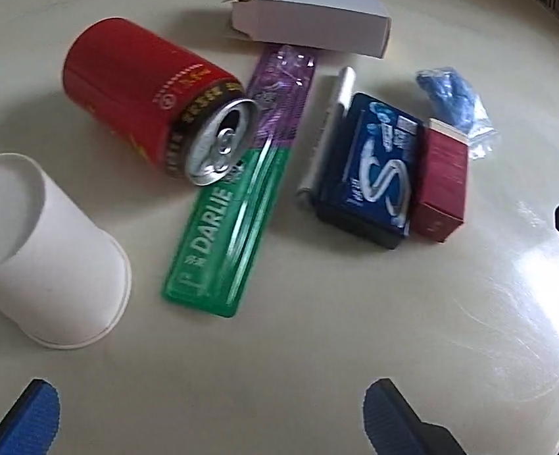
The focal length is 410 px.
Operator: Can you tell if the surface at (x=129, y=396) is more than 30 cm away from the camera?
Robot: Nope.
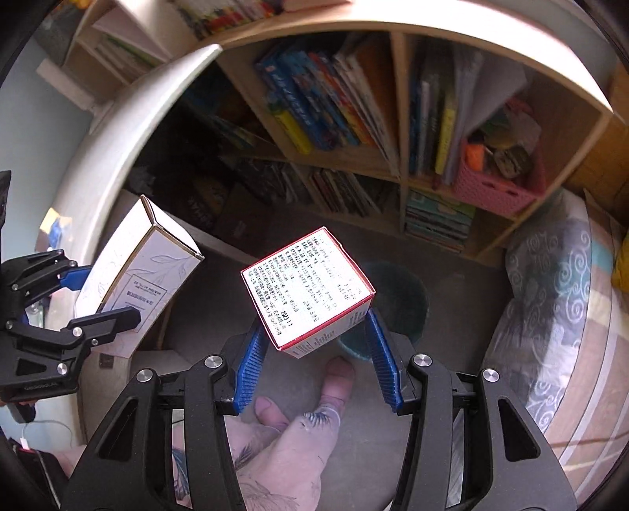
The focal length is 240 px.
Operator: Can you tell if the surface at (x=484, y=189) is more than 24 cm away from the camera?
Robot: Yep.
